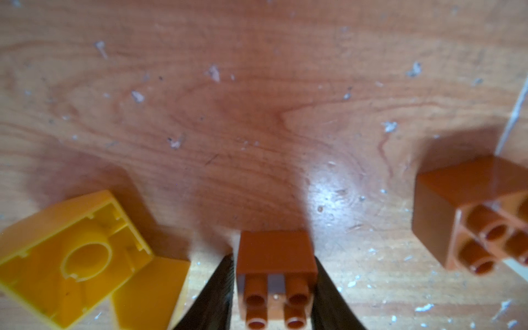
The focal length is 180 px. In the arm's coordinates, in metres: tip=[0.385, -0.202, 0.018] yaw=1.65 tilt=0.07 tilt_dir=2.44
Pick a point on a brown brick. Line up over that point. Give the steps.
Brown brick: at (274, 248)
Going straight down, the gripper lands at: (266, 264)
Gap right in the image: about 0.004 m
Gap up in the image: about 0.020 m
Image right, in the arm's axes = (cos(yaw), sin(yaw)) = (cos(1.65), sin(1.65)) = (-0.079, 0.997)
Image up, in the arm's axes = (-sin(yaw), cos(yaw)) = (-0.997, -0.079)
Move = gap right * image right + gap up * image up = 0.004 * (-0.079, 0.997) + 0.020 * (-0.997, -0.079) = (-0.020, 0.002) m
New position = tip + move = (0.385, -0.202) + (-0.020, 0.002) = (0.365, -0.200) m
Distance to move = sqrt((-0.020)^2 + 0.002^2) = 0.02010 m
Lined up already (within 0.02 m)? 0.02010 >= 0.02, so no
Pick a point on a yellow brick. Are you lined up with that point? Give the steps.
Yellow brick: at (74, 256)
Going straight down, the gripper lands at: (266, 264)
Gap right in the image: about -0.068 m
Gap up in the image: about 0.029 m
Image right, in the arm's axes = (cos(yaw), sin(yaw)) = (cos(1.65), sin(1.65)) = (-0.079, 0.997)
Image up, in the arm's axes = (-sin(yaw), cos(yaw)) = (-0.997, -0.079)
Move = gap right * image right + gap up * image up = -0.068 * (-0.079, 0.997) + 0.029 * (-0.997, -0.079) = (-0.024, -0.070) m
New position = tip + move = (0.385, -0.202) + (-0.024, -0.070) = (0.361, -0.272) m
Distance to move = sqrt((-0.024)^2 + (-0.070)^2) = 0.074 m
Lined up (within 0.02 m)? 0.074 >= 0.02, so no
